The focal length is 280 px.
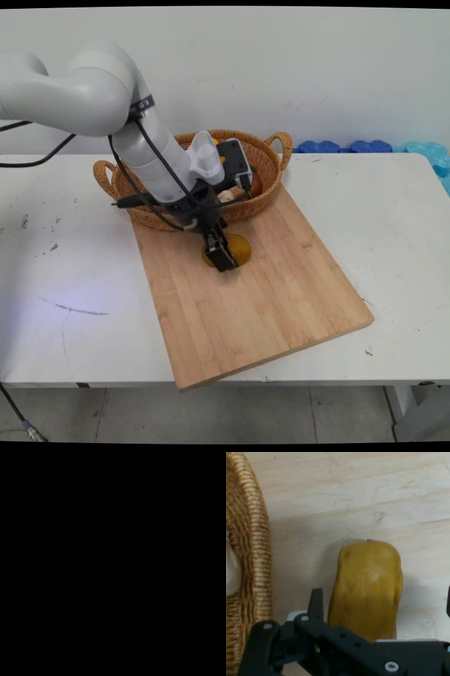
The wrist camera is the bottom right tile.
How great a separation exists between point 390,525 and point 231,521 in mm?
139

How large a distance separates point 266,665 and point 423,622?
0.169 metres

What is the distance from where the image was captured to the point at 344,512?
251 mm

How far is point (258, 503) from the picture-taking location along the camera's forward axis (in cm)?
17.9

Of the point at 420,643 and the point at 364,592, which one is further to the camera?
the point at 364,592

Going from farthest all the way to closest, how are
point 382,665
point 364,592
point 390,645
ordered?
point 364,592, point 390,645, point 382,665

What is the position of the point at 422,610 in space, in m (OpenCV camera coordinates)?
(0.071, 0.039, 0.239)

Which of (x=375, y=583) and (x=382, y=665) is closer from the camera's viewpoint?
(x=382, y=665)

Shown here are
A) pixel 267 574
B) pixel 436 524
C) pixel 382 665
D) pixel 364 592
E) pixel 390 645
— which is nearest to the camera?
pixel 382 665

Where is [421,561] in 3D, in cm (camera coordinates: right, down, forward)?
(7.1, -0.2, 24.3)

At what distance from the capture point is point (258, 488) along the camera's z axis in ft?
0.598

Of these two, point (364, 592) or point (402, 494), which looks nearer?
point (364, 592)

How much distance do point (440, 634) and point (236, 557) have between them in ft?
0.586

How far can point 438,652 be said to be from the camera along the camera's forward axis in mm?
109

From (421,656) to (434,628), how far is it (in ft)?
0.461

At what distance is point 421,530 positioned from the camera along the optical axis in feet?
0.805

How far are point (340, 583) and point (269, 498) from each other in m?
0.110

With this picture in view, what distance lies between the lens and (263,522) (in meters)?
0.179

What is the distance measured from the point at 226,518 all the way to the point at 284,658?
164 mm

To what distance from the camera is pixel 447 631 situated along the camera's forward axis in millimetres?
237

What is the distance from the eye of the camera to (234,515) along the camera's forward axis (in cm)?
24.7

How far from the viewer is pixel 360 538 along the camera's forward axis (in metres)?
0.248

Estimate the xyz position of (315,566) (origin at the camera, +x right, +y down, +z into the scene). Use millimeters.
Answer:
(-20, 2, 248)
